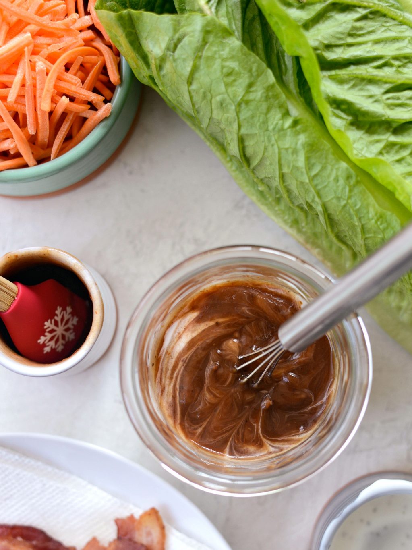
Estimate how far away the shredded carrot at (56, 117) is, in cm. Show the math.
Edge pixels: (66, 97), (47, 146)
True size ≈ 2.2 cm
Size in the image = √((66 - 47)² + (146 - 97)²) = 53 px
Focal length ≈ 1310 px
Depth = focal length · true size / size in the image = 1310 · 2.2 / 53 = 54.4 cm
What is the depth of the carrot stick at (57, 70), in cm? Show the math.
Edge pixels: (36, 61), (81, 61)
True size ≈ 1.9 cm
Size in the image = 81 - 36 = 45 px
Depth = focal length · true size / size in the image = 1310 · 1.9 / 45 = 55.3 cm
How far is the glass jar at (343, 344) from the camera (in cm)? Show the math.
Edge pixels: (118, 371), (372, 371)
True size ≈ 10.7 cm
Size in the image = 372 - 118 = 254 px
Depth = focal length · true size / size in the image = 1310 · 10.7 / 254 = 55.2 cm
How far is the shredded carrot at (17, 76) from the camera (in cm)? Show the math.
Edge pixels: (27, 48), (9, 102)
True size ≈ 2.4 cm
Size in the image = √((27 - 9)² + (102 - 48)²) = 57 px
Depth = focal length · true size / size in the image = 1310 · 2.4 / 57 = 55.2 cm
